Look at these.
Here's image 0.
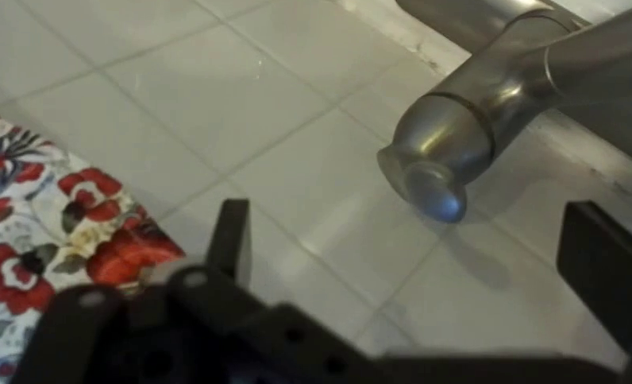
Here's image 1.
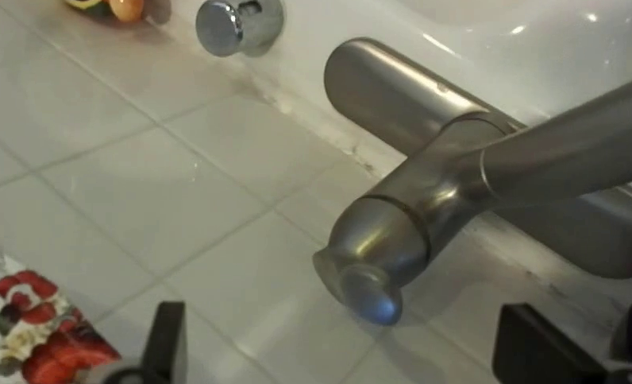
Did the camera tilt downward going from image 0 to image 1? no
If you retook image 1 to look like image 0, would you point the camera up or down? down
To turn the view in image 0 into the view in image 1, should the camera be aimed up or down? up
